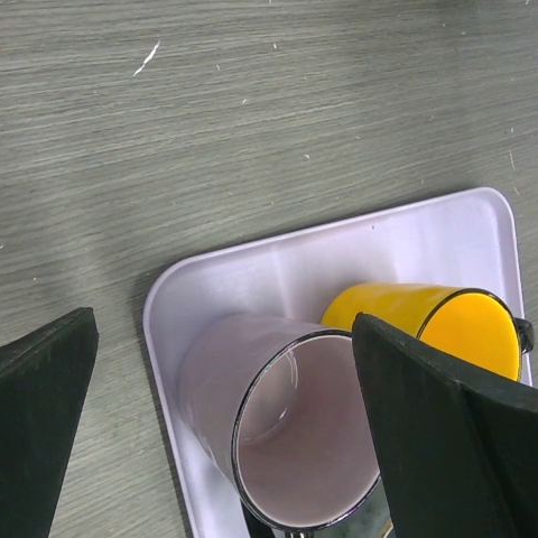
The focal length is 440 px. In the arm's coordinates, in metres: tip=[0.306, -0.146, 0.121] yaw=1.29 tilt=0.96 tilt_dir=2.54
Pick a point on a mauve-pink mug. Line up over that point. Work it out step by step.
Mauve-pink mug: at (303, 448)
Where the gripper would land: (152, 303)
Offset right in the image ≈ 0.077 m
Offset up in the image ≈ -0.080 m
Image right, in the arm's axes = (cos(yaw), sin(yaw)) = (cos(1.29), sin(1.29)) = (0.277, 0.961)
Image up, in the arm's axes = (-sin(yaw), cos(yaw)) = (-0.961, 0.277)
Move = offset right × image right + offset up × image up = 0.077 × (0.277, 0.961) + (-0.080) × (-0.961, 0.277) = (0.098, 0.052) m
Goal = tip + move = (0.306, -0.146) + (0.098, 0.052) = (0.404, -0.094) m
Distance to move = √(0.098² + 0.052²) = 0.111 m
Lined up before moving (within 0.02 m)? 0.111 ≥ 0.02, so no
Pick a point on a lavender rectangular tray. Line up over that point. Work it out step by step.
Lavender rectangular tray: at (252, 263)
Where the gripper would land: (152, 303)
Offset right in the image ≈ 0.063 m
Offset up in the image ≈ 0.022 m
Image right, in the arm's axes = (cos(yaw), sin(yaw)) = (cos(1.29), sin(1.29)) = (0.277, 0.961)
Image up, in the arm's axes = (-sin(yaw), cos(yaw)) = (-0.961, 0.277)
Move = offset right × image right + offset up × image up = 0.063 × (0.277, 0.961) + 0.022 × (-0.961, 0.277) = (-0.004, 0.067) m
Goal = tip + move = (0.306, -0.146) + (-0.004, 0.067) = (0.302, -0.079) m
Distance to move = √((-0.004)² + 0.067²) = 0.067 m
Lined up before moving (within 0.02 m)? 0.067 ≥ 0.02, so no
